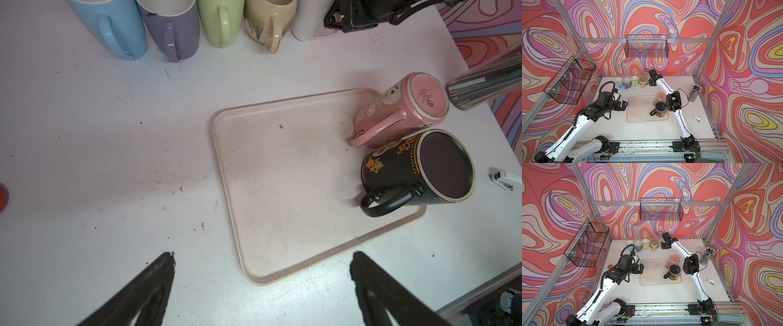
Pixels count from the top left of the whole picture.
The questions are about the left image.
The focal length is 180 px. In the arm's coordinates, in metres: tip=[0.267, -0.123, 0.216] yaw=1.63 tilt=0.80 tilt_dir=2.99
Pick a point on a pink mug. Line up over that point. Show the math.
Pink mug: at (401, 112)
Spot straight below the gripper: (233, 237)
Error right in the image ≈ 0.245 m
Error up in the image ≈ 0.171 m
Image right, in the arm's axes = (cos(yaw), sin(yaw)) = (cos(1.63), sin(1.63)) = (-0.059, 0.998)
Image up, in the arm's axes = (-sin(yaw), cos(yaw)) = (-0.998, -0.059)
Move = error right × image right + error up × image up = 0.245 × (-0.059, 0.998) + 0.171 × (-0.998, -0.059) = (-0.185, 0.234) m
New position = tip + move = (0.267, -0.123) + (-0.185, 0.234) = (0.082, 0.111) m
Length of the move = √((-0.185)² + 0.234²) = 0.298 m
Lined up already (within 0.02 m)? 0.298 ≥ 0.02, so no
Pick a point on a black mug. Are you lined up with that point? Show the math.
Black mug: at (418, 169)
Spot straight below the gripper: (233, 237)
Error right in the image ≈ 0.242 m
Error up in the image ≈ 0.084 m
Image right, in the arm's axes = (cos(yaw), sin(yaw)) = (cos(1.63), sin(1.63)) = (-0.059, 0.998)
Image up, in the arm's axes = (-sin(yaw), cos(yaw)) = (-0.998, -0.059)
Move = error right × image right + error up × image up = 0.242 × (-0.059, 0.998) + 0.084 × (-0.998, -0.059) = (-0.098, 0.237) m
New position = tip + move = (0.267, -0.123) + (-0.098, 0.237) = (0.169, 0.114) m
Length of the move = √((-0.098)² + 0.237²) = 0.256 m
Lined up (within 0.02 m)? 0.256 ≥ 0.02, so no
